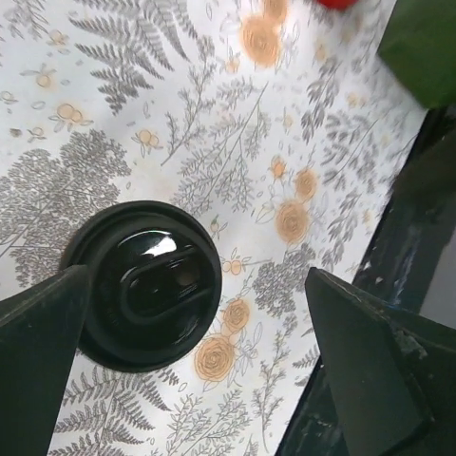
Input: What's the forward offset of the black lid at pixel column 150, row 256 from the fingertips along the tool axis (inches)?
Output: 0.7 in.
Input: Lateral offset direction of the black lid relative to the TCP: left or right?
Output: Left.
